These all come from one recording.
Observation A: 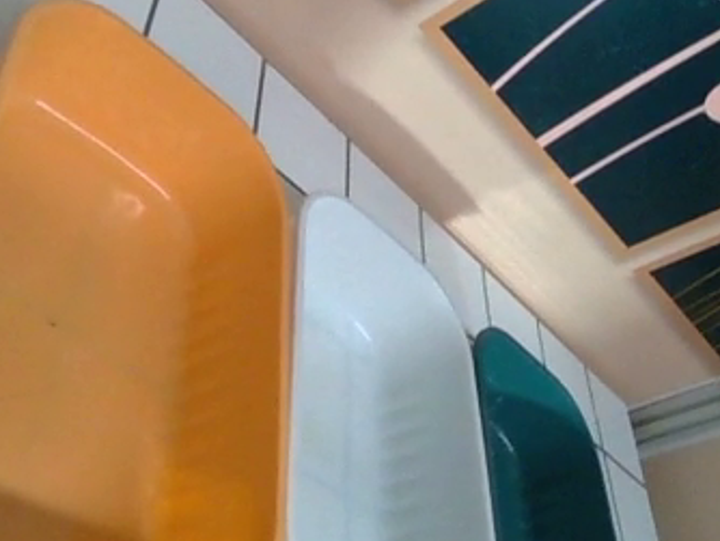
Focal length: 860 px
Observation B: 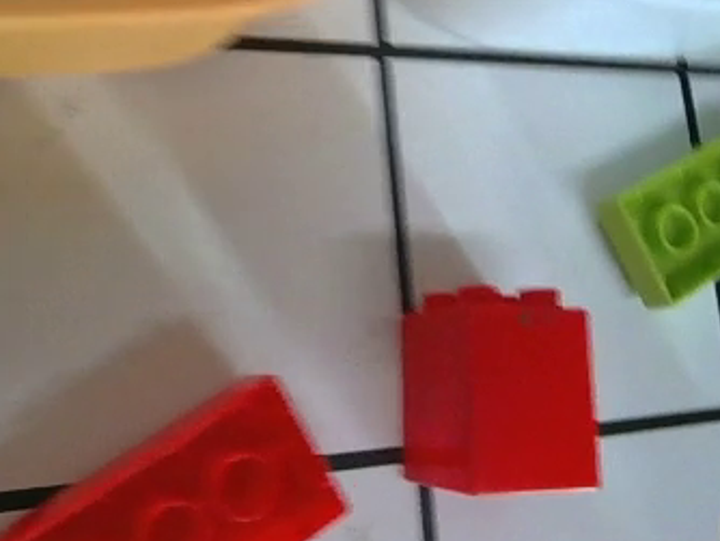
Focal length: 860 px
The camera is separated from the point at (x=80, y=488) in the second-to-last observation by 33.9 centimeters.
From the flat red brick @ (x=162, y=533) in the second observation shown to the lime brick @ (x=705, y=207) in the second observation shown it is 17.0 centimeters.
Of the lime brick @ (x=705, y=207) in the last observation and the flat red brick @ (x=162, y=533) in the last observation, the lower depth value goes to the flat red brick.
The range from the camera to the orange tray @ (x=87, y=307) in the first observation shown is 37.5 centimeters.
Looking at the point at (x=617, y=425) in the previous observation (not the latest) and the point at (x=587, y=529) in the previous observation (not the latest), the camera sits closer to the point at (x=587, y=529) in the previous observation (not the latest).
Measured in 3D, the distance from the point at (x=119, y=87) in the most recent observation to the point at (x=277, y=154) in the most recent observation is 4.0 centimeters.
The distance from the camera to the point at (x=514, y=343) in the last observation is 18.7 centimeters.
